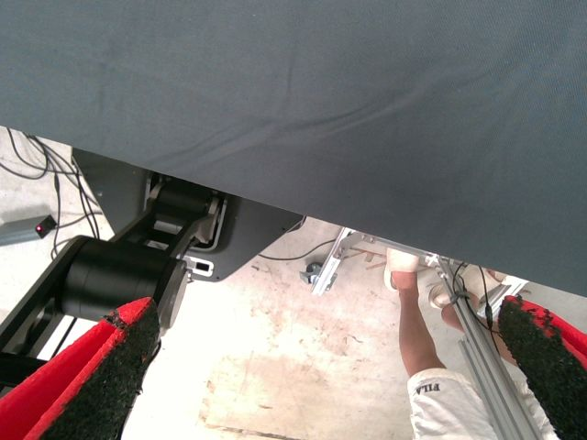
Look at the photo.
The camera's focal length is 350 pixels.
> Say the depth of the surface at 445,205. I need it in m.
0.277
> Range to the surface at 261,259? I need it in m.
1.461
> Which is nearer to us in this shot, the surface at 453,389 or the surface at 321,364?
surface at 453,389
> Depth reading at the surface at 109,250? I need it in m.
0.528
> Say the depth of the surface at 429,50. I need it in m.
0.220
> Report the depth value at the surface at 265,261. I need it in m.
1.464
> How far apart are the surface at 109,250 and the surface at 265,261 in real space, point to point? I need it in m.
0.958
